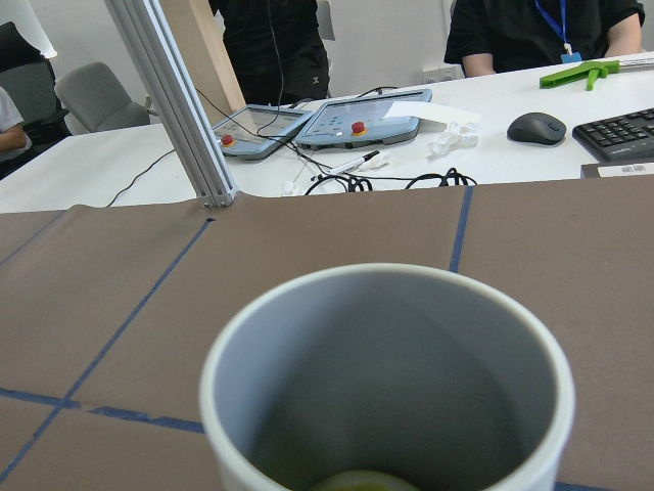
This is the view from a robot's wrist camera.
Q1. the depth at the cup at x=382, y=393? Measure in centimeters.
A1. I'd estimate 18cm.

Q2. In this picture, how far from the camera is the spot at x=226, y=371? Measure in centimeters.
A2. Roughly 14cm.

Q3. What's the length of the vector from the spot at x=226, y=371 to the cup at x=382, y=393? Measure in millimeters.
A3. Somewhere around 69mm.

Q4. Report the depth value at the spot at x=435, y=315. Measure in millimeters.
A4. 165mm or so.

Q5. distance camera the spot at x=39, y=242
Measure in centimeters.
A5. 87cm or so.

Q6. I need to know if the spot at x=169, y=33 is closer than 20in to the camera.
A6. No.

